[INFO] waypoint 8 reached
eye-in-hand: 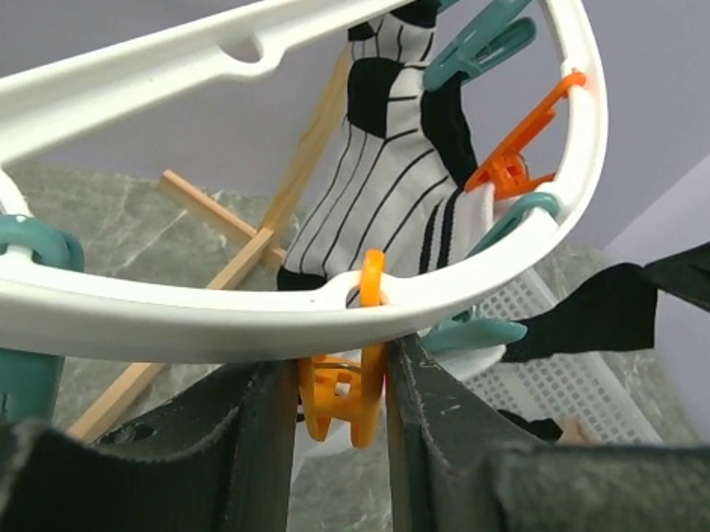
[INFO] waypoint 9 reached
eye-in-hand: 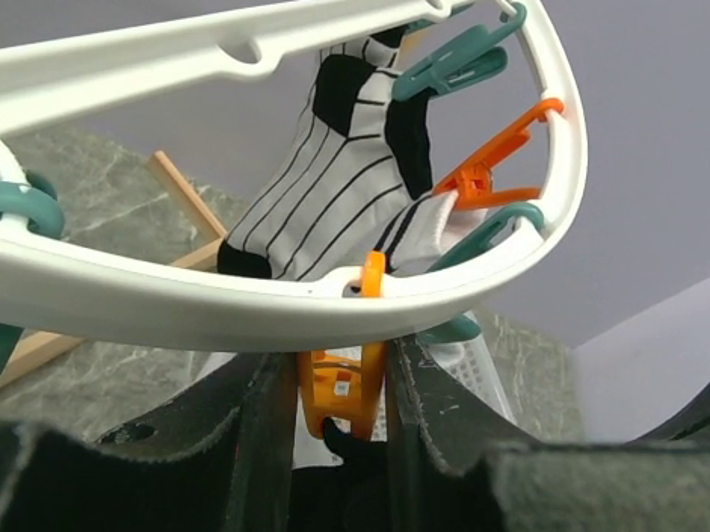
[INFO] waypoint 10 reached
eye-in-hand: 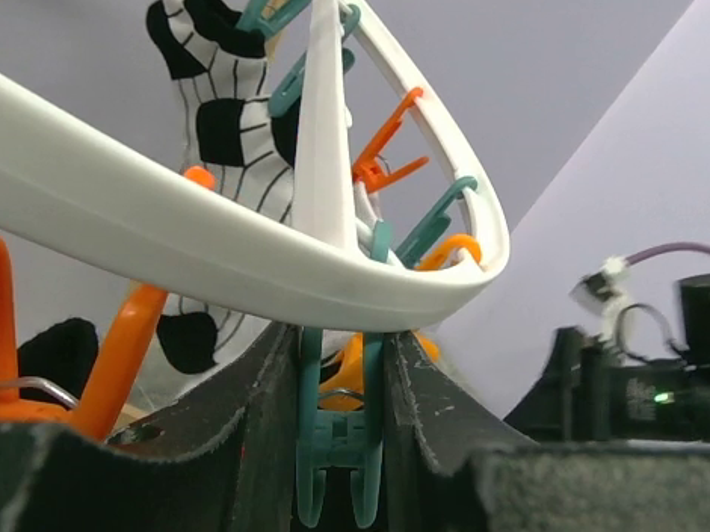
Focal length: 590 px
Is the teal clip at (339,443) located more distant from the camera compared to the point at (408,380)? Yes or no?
Yes
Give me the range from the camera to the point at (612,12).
Roughly 0.737 m
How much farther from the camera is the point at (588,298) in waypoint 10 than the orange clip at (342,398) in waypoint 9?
0.352 m
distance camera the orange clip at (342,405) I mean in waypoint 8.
Roughly 0.147 m
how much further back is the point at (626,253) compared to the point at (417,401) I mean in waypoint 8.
Roughly 0.907 m
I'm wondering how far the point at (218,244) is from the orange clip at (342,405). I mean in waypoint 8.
Roughly 0.538 m
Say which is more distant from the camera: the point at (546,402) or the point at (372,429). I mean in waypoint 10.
The point at (546,402)
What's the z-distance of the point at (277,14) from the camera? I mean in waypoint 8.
Roughly 0.135 m
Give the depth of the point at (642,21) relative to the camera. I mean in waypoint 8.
Roughly 0.654 m
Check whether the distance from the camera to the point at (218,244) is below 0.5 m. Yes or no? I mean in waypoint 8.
No
